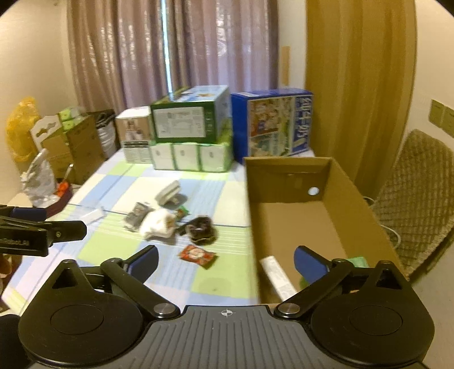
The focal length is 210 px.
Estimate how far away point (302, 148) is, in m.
0.731
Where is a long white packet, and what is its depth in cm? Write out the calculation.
Position in the image: (277, 274)
Endpoints: (269, 282), (285, 272)
Size in the image = sqrt((285 - 269)**2 + (282 - 272)**2) = 19 px
Real size ~ 3.0 cm
Depth = focal length * real size / size in the image = 210 * 3.0 / 19 = 33.2 cm
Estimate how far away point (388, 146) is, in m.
0.728
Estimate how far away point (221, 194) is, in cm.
56.9
